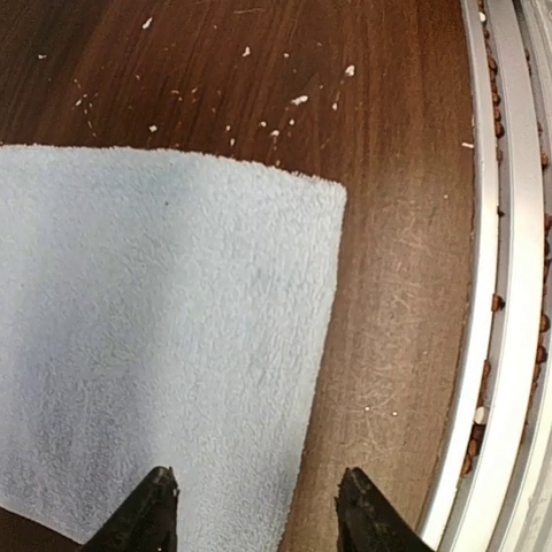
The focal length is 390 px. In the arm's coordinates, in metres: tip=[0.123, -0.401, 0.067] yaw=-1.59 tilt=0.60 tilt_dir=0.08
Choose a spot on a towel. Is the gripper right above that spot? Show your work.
Towel: at (105, 323)
Going straight down, the gripper lands at: (263, 443)
Error right in the image ≈ -0.066 m
Error up in the image ≈ 0.048 m
Image right, in the arm's axes = (cos(yaw), sin(yaw)) = (cos(-1.59), sin(-1.59)) = (-0.019, -1.000)
Image up, in the arm's axes = (-sin(yaw), cos(yaw)) = (1.000, -0.019)
Move = error right × image right + error up × image up = -0.066 × (-0.019, -1.000) + 0.048 × (1.000, -0.019) = (0.049, 0.065) m
New position = tip + move = (0.123, -0.401) + (0.049, 0.065) = (0.172, -0.336) m
Distance to move = √(0.049² + 0.065²) = 0.081 m
Lined up (within 0.02 m)? 0.081 ≥ 0.02, so no
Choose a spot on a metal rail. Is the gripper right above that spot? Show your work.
Metal rail: at (518, 289)
Going straight down, the gripper lands at: (263, 443)
Error right in the image ≈ 0.118 m
Error up in the image ≈ 0.062 m
Image right, in the arm's axes = (cos(yaw), sin(yaw)) = (cos(-1.59), sin(-1.59)) = (-0.019, -1.000)
Image up, in the arm's axes = (-sin(yaw), cos(yaw)) = (1.000, -0.019)
Move = error right × image right + error up × image up = 0.118 × (-0.019, -1.000) + 0.062 × (1.000, -0.019) = (0.060, -0.119) m
New position = tip + move = (0.123, -0.401) + (0.060, -0.119) = (0.183, -0.520) m
Distance to move = √(0.060² + (-0.119)²) = 0.133 m
Lined up (within 0.02 m)? 0.133 ≥ 0.02, so no
